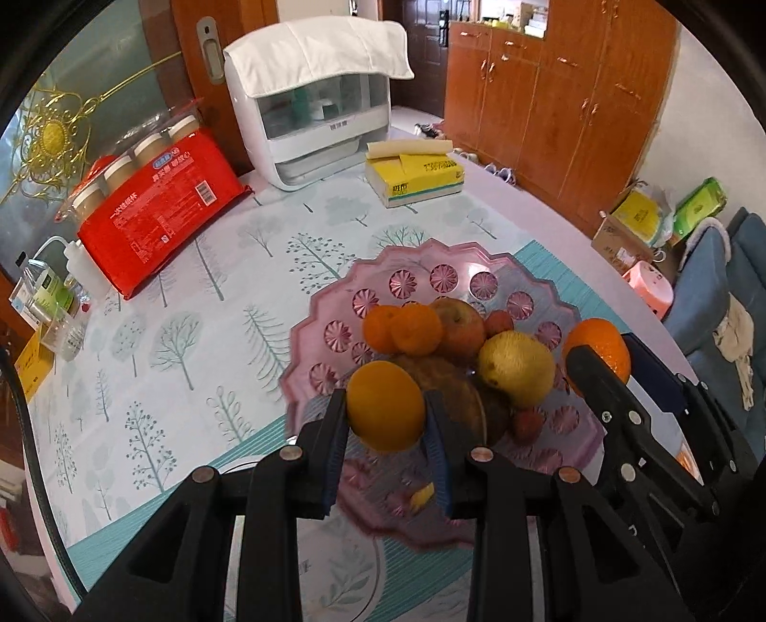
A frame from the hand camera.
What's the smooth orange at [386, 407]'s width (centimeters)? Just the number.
2.8
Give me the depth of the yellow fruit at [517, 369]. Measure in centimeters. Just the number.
20.9
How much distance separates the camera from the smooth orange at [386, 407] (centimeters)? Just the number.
9.9
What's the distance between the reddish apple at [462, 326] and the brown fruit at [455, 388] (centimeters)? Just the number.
6.8
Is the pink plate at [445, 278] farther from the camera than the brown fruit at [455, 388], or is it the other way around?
pink plate
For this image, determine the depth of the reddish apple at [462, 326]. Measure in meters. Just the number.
0.248
